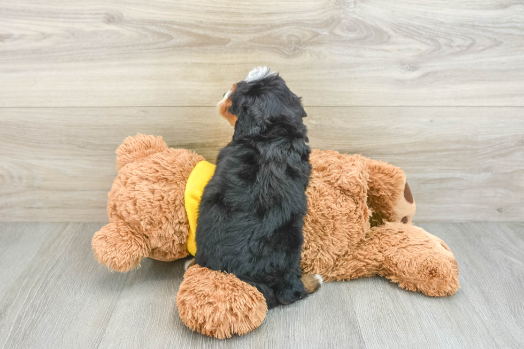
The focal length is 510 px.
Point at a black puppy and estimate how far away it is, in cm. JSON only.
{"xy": [259, 191], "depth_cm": 64.4}
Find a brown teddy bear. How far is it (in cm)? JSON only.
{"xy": [330, 246], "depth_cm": 70.9}
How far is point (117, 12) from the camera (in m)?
0.770
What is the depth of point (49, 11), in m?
0.774
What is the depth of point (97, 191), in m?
0.880
